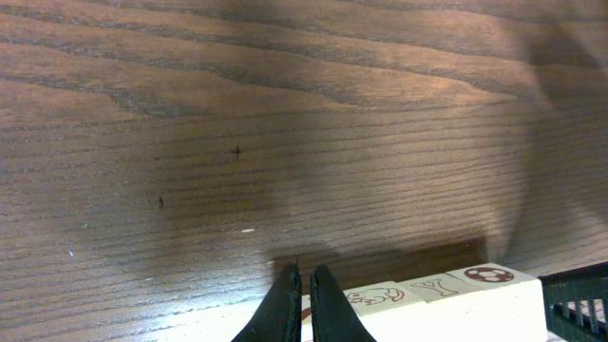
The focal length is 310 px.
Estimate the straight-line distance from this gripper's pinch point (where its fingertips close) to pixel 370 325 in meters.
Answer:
0.043

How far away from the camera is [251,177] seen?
138 millimetres

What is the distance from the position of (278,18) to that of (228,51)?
0.096 ft

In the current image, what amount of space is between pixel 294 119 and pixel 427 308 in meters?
0.099

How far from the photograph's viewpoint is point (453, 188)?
0.165 m

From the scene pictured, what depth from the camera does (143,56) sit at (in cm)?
12.9

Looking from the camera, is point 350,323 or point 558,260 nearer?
point 350,323

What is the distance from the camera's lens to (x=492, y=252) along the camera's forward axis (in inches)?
6.67

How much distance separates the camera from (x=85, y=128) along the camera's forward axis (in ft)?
0.402

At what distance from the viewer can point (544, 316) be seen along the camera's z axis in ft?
0.451

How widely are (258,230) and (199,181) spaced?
0.110 feet

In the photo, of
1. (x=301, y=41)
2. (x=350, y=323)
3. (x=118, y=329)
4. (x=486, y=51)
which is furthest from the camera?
(x=486, y=51)

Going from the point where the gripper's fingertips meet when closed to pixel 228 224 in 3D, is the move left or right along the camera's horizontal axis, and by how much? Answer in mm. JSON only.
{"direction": "left", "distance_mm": 33}

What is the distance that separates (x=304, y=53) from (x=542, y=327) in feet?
0.541

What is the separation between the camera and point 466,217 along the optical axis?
0.546 feet

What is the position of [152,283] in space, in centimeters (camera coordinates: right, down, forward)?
(-6.4, 4.6, 12.6)

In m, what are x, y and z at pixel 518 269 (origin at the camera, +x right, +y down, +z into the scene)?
(0.120, 0.055, 0.173)

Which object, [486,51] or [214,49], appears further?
[486,51]

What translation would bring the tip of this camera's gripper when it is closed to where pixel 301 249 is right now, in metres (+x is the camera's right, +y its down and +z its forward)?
(-0.001, 0.002, 0.047)

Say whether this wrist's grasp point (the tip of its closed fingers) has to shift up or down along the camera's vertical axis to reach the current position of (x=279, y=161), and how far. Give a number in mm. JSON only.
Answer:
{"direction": "up", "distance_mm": 38}

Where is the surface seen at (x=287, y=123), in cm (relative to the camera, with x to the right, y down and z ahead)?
(-0.9, -2.3, 14.4)

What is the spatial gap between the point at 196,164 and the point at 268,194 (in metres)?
0.034

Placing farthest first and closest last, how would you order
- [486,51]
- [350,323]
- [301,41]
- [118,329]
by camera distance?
[486,51]
[301,41]
[118,329]
[350,323]

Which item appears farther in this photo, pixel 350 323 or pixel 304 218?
pixel 304 218

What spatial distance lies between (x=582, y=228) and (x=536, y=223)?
0.037 meters

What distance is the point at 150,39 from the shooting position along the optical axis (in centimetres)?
13.0

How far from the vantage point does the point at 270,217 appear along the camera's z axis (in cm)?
14.0
